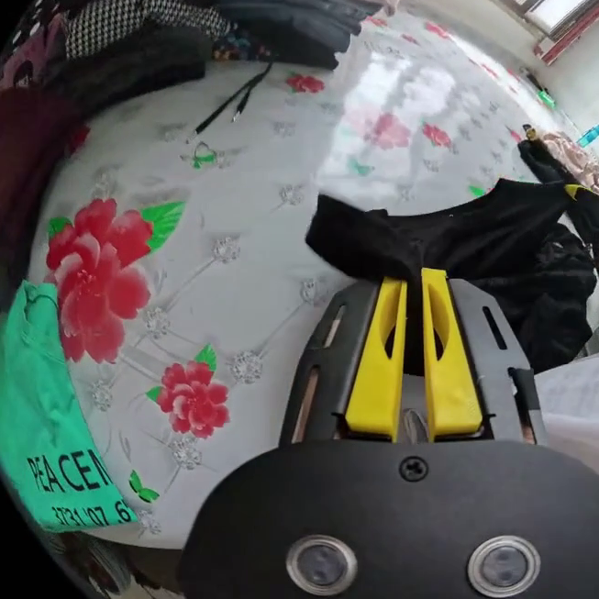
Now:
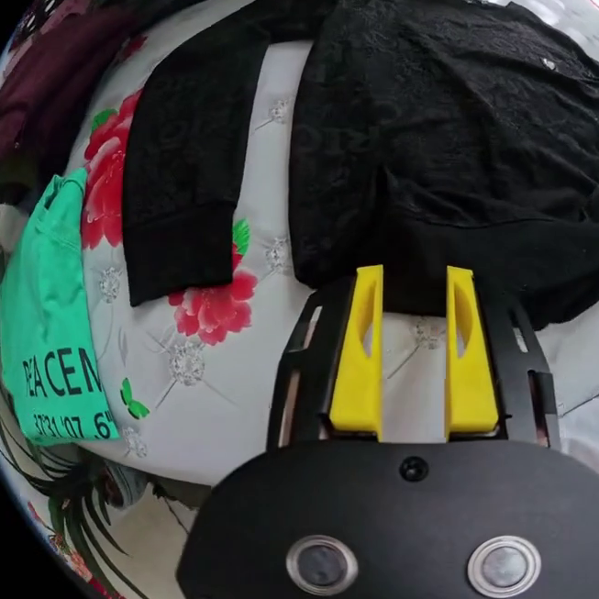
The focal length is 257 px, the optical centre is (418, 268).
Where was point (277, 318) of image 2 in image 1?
[248, 413]
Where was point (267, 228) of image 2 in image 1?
[227, 350]
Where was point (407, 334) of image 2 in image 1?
hidden
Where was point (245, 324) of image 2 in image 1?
[226, 421]
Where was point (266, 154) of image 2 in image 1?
[216, 290]
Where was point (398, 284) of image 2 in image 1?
hidden
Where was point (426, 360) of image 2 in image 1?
hidden
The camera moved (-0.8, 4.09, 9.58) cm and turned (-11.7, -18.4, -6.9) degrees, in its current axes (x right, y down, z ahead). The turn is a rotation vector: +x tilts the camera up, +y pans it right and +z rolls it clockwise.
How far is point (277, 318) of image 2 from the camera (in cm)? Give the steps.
Same point in image 1: (248, 413)
Lens distortion: too large to triangulate
Estimated depth ~ 15.2 cm
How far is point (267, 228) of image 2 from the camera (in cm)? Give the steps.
Same point in image 1: (227, 350)
Lens distortion: too large to triangulate
Estimated depth ~ 16.2 cm
